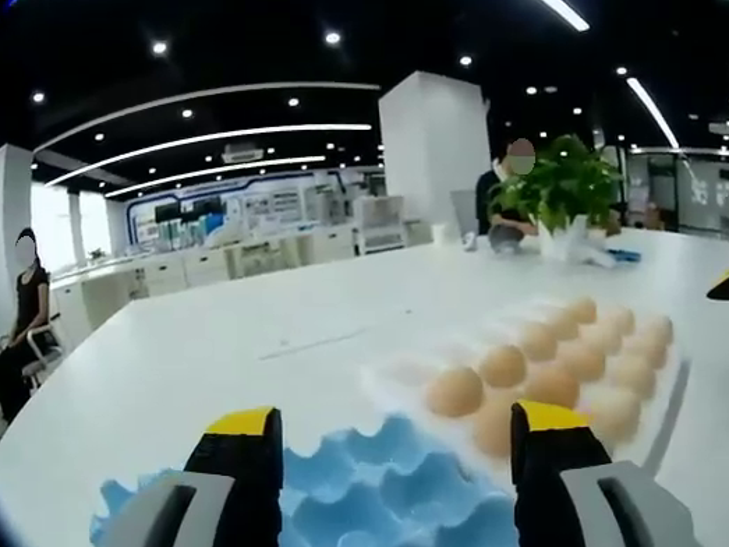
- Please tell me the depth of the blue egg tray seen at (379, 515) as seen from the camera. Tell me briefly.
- I'd estimate 0.112 m.
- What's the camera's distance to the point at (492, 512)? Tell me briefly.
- Looks like 0.099 m.
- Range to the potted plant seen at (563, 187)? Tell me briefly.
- Roughly 0.554 m from the viewpoint.
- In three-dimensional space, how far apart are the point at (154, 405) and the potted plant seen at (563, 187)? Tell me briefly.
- Just about 0.845 m.
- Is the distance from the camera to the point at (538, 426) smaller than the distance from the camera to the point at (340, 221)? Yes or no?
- yes
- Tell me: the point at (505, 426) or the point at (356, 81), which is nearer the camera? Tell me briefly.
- The closer one is the point at (505, 426).
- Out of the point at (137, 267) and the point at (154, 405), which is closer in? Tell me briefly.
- The closer one is the point at (154, 405).
